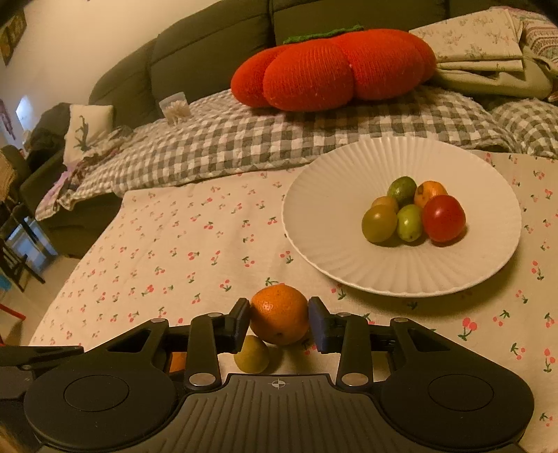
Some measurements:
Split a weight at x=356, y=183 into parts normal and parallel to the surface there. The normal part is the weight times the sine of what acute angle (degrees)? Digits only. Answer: 64
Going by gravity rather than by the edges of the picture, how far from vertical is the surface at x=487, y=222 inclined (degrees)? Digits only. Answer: 61
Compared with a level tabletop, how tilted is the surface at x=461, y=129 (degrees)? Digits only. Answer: 15
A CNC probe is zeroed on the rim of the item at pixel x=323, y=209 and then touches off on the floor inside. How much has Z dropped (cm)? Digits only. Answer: 3.1
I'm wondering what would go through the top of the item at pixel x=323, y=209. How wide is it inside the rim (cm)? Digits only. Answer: 19.2
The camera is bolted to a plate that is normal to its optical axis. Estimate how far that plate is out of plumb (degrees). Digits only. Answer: 39
